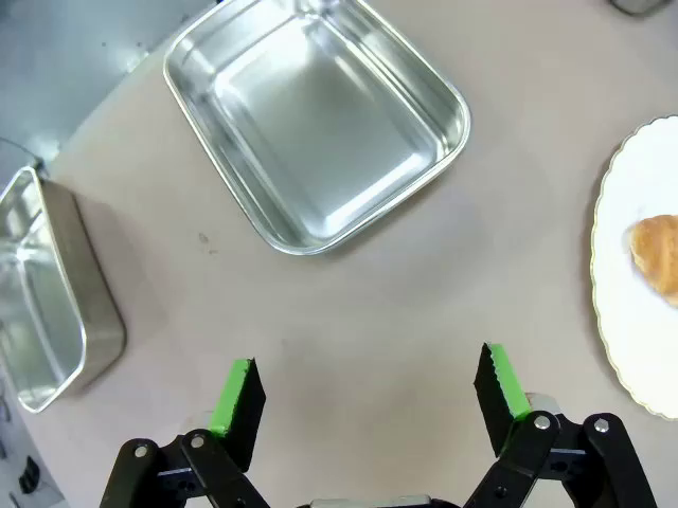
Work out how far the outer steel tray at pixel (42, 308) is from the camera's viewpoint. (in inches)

11.3 in

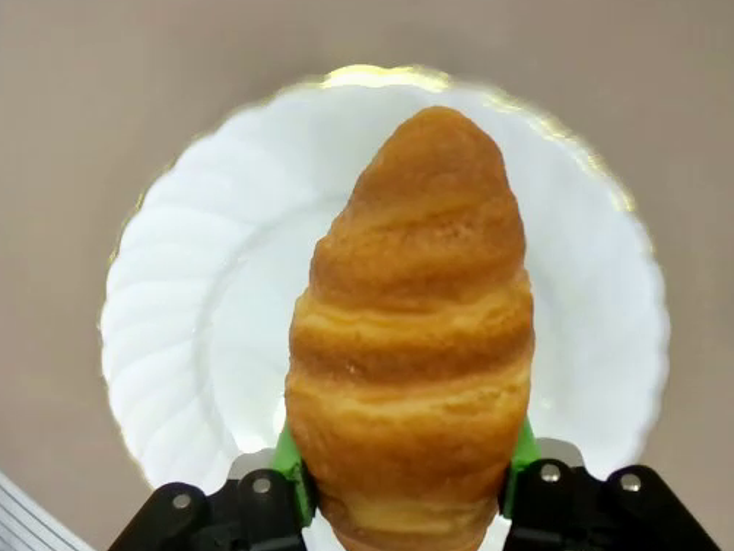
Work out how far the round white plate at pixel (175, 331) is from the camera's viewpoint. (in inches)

7.6 in

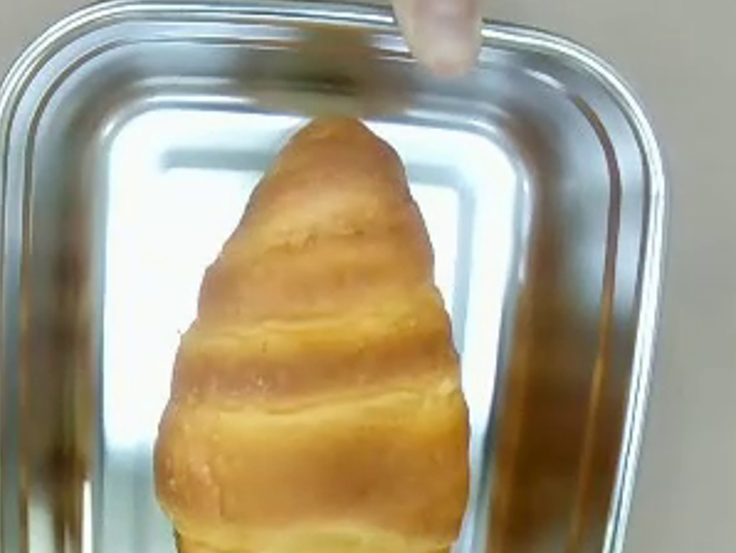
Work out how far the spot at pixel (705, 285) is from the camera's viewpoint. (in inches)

9.0 in

